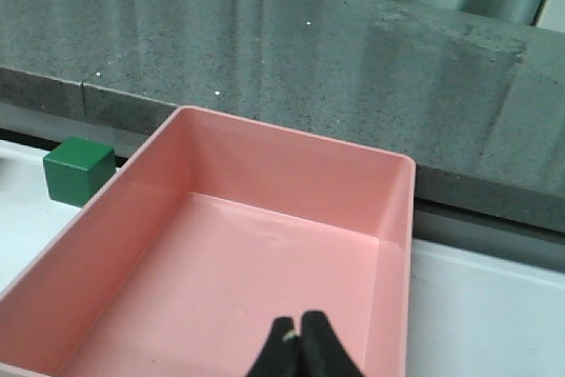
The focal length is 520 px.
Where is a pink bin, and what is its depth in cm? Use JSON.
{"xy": [238, 223], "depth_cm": 53.2}
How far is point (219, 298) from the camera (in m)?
0.447
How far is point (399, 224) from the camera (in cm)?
45.8
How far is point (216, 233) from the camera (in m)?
0.515
